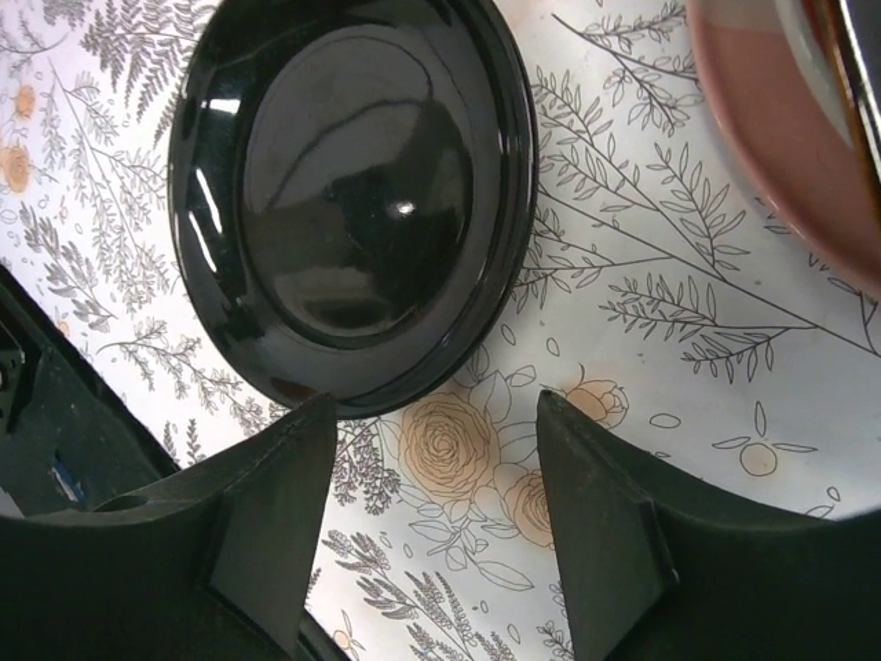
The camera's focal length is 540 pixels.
Operator: how far forward along the tool axis is the dark plate at 353,159 relative to the finger tips
[millimeters] Reply in plain English.
Robot: The gripper's remaining advance to be level with the dark plate at 353,159 is 75 mm.
Operator: How far must the arm move sideways so the gripper is aligned with the dark plate at 353,159 in millimeters? Reply in plain English.
Robot: Measured sideways from the fingers, the position of the dark plate at 353,159 is 27 mm to the left.
Operator: How far forward is the pink-cream round plate at 793,154, measured from the fingertips along where the gripper points in millimeters? Reply in plain English.
Robot: To be level with the pink-cream round plate at 793,154, the gripper must still advance 33 mm.
Operator: what sideways move puts the gripper in line with the pink-cream round plate at 793,154 in millimeters? Reply in plain English.
Robot: The side-to-side move that centers the gripper on the pink-cream round plate at 793,154 is 85 mm to the right.
